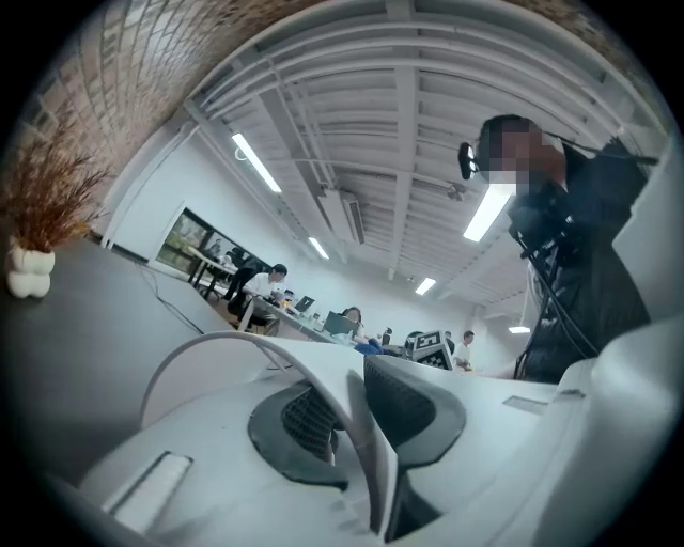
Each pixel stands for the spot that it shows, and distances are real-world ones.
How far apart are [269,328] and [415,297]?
402.4 cm

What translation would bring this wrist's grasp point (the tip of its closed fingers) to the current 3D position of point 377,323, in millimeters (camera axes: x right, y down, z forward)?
(885, 1313, 4375)

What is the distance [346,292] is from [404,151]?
392.7 cm

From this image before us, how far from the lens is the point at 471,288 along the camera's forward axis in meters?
3.695

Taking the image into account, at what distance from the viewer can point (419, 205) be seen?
235.2cm

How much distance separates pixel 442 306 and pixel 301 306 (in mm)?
4266

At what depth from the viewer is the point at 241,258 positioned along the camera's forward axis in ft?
11.736

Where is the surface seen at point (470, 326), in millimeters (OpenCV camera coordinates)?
(3715, 1524, 4032)

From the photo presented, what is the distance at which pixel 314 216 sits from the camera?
3797 millimetres

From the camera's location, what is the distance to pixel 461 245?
2.642 meters

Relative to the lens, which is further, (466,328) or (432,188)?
(466,328)

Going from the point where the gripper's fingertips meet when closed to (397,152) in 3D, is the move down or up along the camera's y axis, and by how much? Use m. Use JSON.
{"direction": "up", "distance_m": 1.597}

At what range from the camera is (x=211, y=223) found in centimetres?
285.4

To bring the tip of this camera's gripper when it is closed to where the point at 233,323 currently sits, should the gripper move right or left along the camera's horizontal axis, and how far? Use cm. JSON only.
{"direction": "left", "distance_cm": 167.5}

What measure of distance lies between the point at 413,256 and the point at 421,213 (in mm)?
1488

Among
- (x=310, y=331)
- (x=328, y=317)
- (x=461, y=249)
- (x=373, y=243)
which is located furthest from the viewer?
(x=373, y=243)

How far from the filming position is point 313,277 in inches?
200.10

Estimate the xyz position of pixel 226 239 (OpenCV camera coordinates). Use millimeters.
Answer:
(-3005, -895, 3440)

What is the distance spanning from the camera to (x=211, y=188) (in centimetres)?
249.9

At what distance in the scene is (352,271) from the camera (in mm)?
4999

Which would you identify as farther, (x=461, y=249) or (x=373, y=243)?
(x=373, y=243)

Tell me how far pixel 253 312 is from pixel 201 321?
1.621 meters

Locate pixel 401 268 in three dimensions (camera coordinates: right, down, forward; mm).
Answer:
(1608, -204, 4612)

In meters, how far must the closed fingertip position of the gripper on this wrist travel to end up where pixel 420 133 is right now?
2.168

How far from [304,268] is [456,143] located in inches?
191.82

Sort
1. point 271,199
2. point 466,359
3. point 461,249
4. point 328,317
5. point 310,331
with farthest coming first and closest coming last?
point 271,199, point 461,249, point 466,359, point 328,317, point 310,331

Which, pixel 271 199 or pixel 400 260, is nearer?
pixel 271 199
